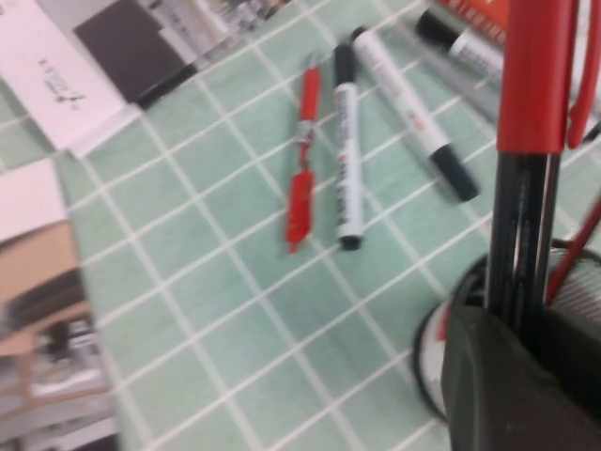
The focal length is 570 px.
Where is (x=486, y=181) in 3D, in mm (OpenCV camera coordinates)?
(127, -34, 379)

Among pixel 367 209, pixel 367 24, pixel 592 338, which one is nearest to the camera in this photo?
pixel 592 338

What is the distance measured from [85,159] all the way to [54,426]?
171 millimetres

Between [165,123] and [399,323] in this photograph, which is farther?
[165,123]

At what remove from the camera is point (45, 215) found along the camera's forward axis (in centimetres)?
37.1

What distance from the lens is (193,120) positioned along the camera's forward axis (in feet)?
1.296

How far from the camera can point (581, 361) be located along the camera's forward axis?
9.8 centimetres

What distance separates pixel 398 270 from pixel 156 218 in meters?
0.160

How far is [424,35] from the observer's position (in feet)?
1.342

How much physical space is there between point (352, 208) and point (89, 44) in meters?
0.221

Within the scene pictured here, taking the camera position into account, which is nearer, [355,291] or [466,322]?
[466,322]

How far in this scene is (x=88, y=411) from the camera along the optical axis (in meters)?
0.330

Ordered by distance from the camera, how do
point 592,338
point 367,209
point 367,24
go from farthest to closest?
point 367,24 → point 367,209 → point 592,338

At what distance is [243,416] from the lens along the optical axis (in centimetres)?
33.1

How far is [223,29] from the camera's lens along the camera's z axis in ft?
1.336

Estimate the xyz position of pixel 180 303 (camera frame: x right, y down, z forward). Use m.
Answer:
(-0.071, 0.043, 0.354)

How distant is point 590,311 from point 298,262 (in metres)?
0.166

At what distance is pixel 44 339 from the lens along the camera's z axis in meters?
0.345

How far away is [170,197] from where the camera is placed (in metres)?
0.377

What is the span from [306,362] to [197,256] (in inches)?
3.78

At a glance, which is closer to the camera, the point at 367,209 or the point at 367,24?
the point at 367,209

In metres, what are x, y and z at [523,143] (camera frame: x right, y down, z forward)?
(0.041, -0.016, 0.104)

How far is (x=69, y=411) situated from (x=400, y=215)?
9.15 inches
